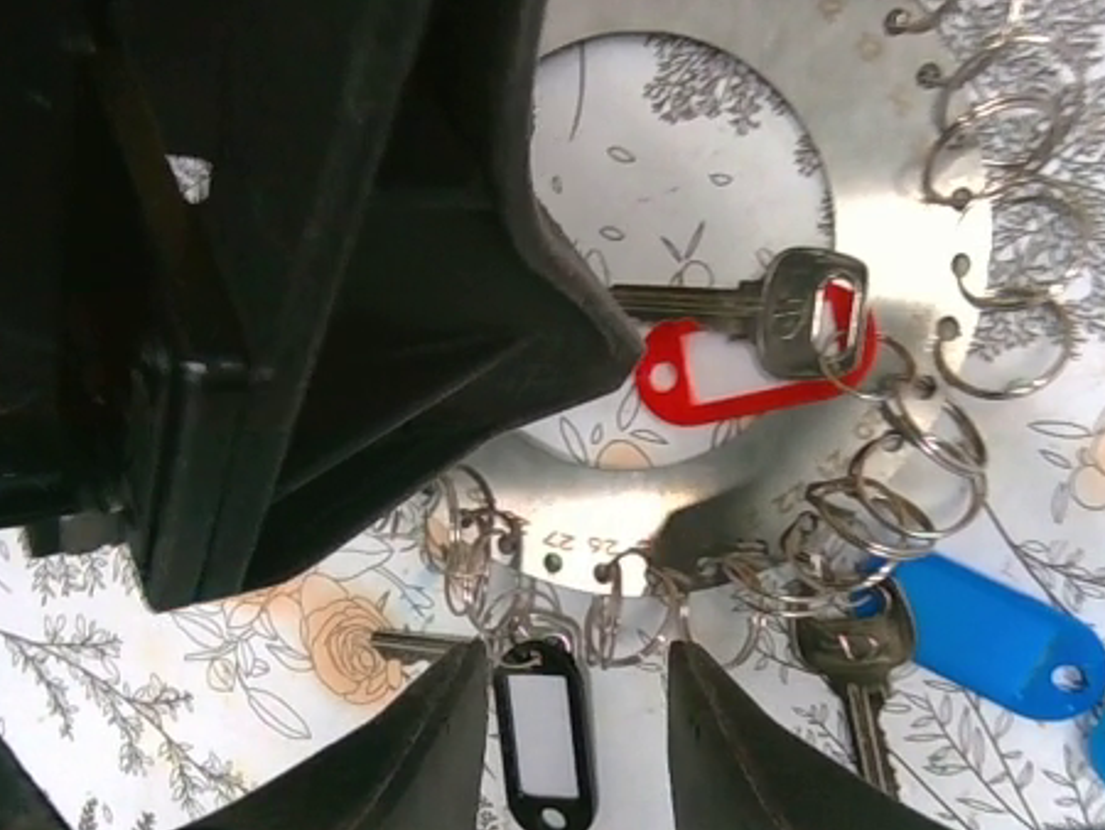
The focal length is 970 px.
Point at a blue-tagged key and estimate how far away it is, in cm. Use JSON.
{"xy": [993, 639], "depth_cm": 18.3}
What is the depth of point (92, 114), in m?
0.088
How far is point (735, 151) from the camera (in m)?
0.188
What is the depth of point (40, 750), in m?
0.276
